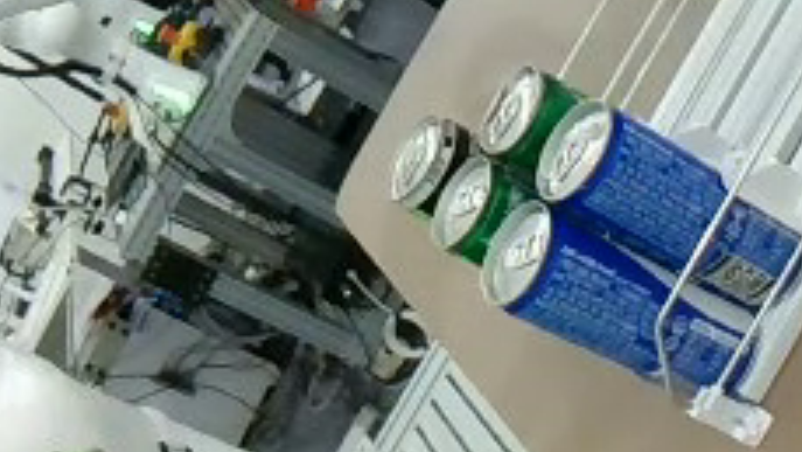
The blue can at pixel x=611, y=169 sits 0.56 meters from the camera.
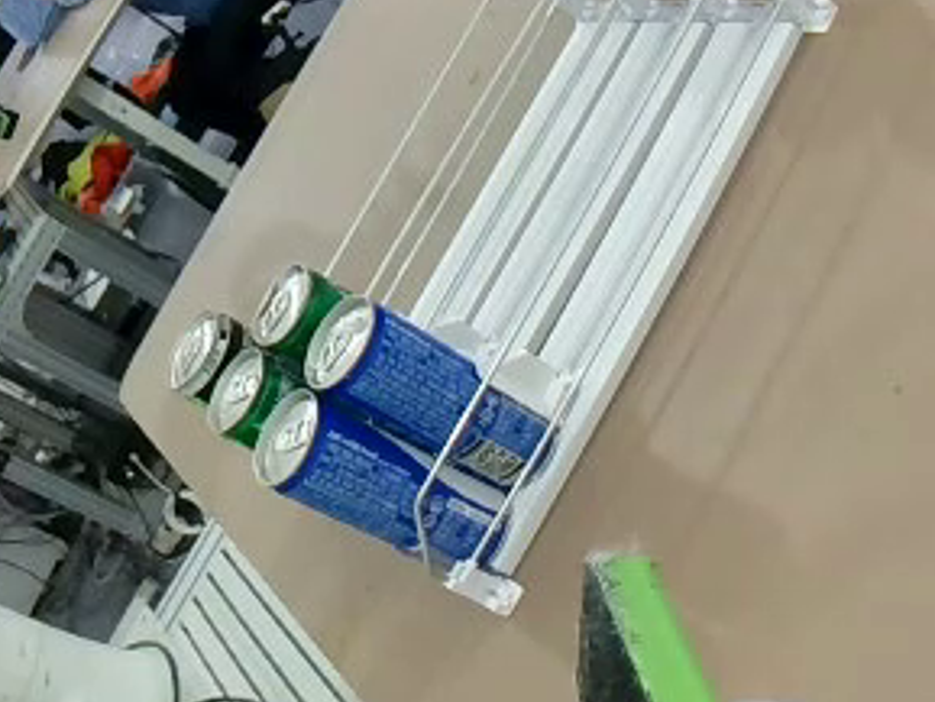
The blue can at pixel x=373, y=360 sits 0.56 meters from the camera.
